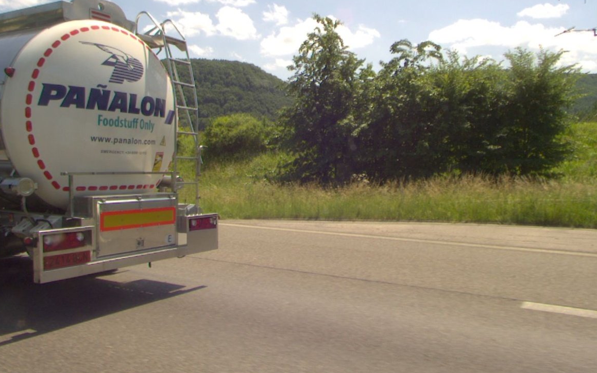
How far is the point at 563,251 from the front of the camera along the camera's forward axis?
969 cm

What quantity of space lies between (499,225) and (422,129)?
22.0ft

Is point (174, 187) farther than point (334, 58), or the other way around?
point (334, 58)

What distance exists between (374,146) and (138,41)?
17.4 metres

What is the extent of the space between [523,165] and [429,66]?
19.0ft

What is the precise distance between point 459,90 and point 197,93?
15.8m

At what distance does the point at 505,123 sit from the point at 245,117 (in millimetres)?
22247

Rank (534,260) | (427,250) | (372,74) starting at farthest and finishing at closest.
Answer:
(372,74), (427,250), (534,260)

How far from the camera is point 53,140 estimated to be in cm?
502

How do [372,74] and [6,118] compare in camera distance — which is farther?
[372,74]

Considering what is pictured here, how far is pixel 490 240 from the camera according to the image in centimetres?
1119

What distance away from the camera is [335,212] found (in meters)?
16.1

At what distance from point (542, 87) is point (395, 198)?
856 cm

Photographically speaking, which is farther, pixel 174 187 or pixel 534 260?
pixel 534 260

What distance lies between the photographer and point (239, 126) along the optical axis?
122 ft

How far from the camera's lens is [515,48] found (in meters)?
19.5

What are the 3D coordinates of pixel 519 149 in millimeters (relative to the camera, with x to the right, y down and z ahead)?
(9701, -1538, 21888)

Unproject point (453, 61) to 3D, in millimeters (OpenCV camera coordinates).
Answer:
(6459, -5028, 20787)

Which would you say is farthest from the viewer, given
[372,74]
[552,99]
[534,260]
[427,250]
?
[372,74]

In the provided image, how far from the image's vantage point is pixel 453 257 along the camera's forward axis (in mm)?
8813

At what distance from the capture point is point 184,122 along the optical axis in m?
6.28

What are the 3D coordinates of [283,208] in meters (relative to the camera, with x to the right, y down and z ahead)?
(-0.49, 0.66, 16.41)

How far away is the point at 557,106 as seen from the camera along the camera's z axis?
781 inches
